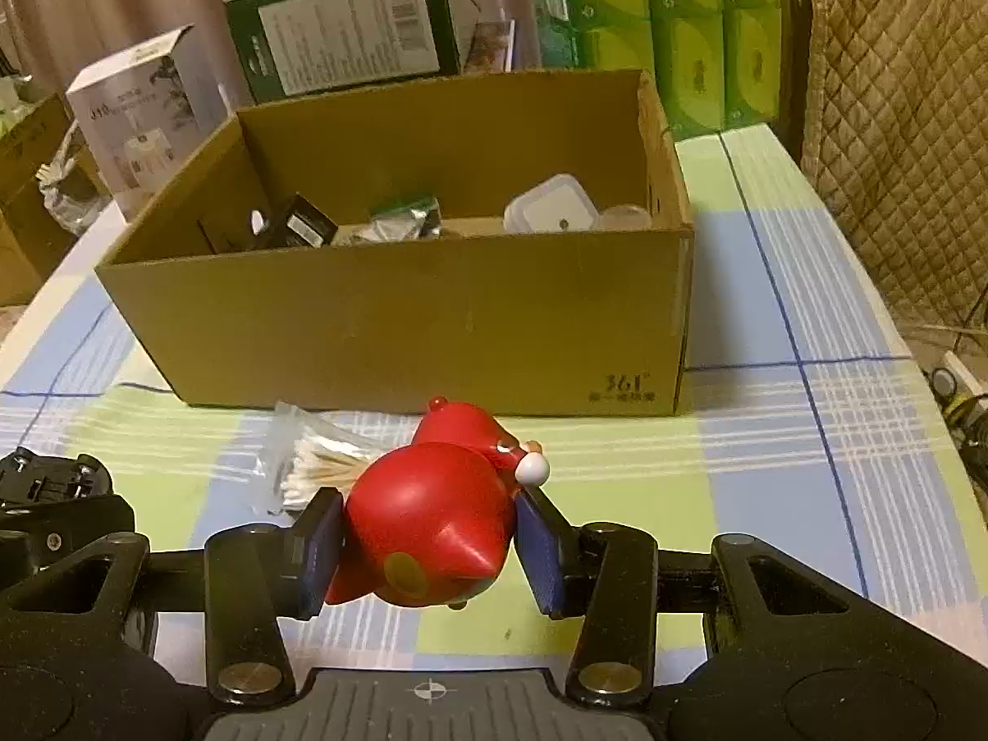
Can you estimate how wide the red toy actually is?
Approx. 3.7 cm.
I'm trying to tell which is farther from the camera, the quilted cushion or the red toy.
The quilted cushion.
